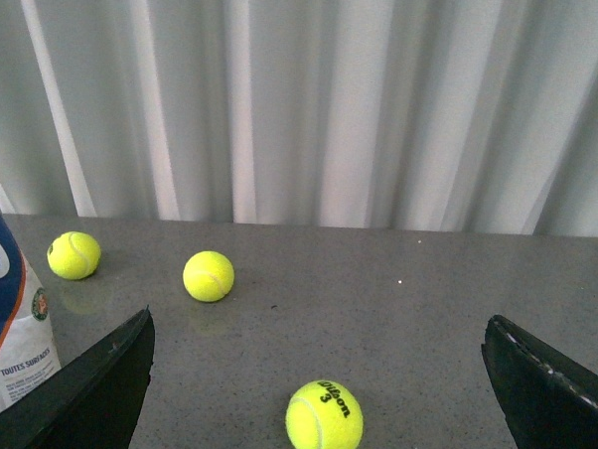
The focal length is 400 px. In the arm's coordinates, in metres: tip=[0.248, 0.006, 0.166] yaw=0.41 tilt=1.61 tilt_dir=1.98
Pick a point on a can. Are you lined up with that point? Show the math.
Can: pixel (9, 352)
Where the gripper would land if it went straight down: below the image
Offset right in the image ≈ -0.215 m
Offset up in the image ≈ 0.142 m
Image right, in the arm's axes = (cos(yaw), sin(yaw)) = (cos(0.41), sin(0.41)) = (0.917, 0.399)
Image up, in the arm's axes = (-sin(yaw), cos(yaw)) = (-0.399, 0.917)
Move = offset right · image right + offset up · image up = -0.215 · (0.917, 0.399) + 0.142 · (-0.399, 0.917) = (-0.254, 0.044) m
New position = tip + move = (0.248, 0.006) + (-0.254, 0.044) = (-0.006, 0.050) m
Distance to move = √((-0.254)² + 0.044²) = 0.258 m
Lined up (within 0.02 m)? 0.258 ≥ 0.02, so no
